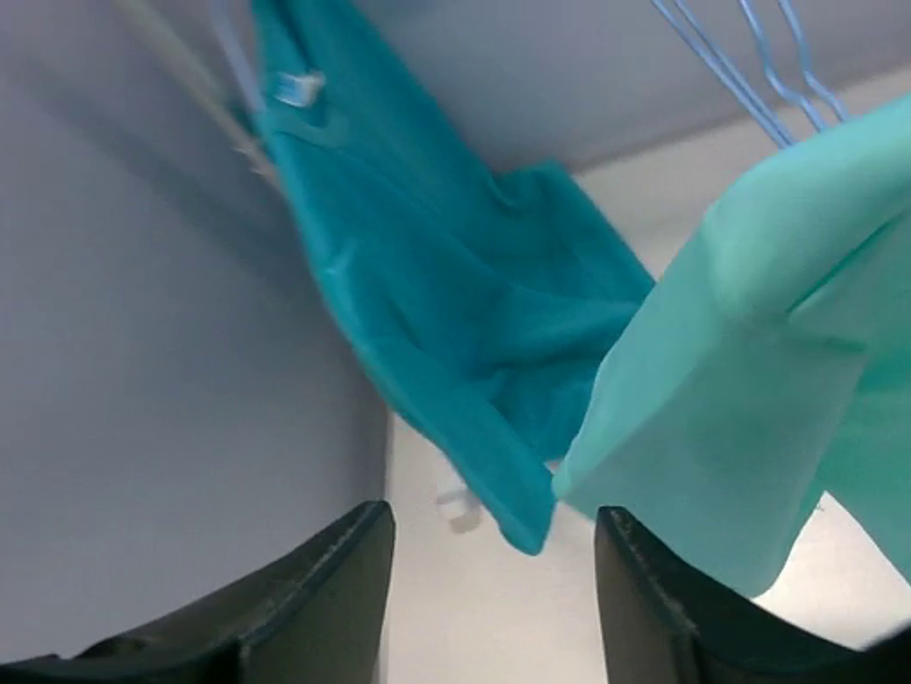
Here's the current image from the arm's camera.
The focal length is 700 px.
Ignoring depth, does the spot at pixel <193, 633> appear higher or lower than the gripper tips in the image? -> lower
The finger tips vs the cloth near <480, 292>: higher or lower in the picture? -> lower
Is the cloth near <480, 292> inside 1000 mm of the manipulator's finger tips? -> yes
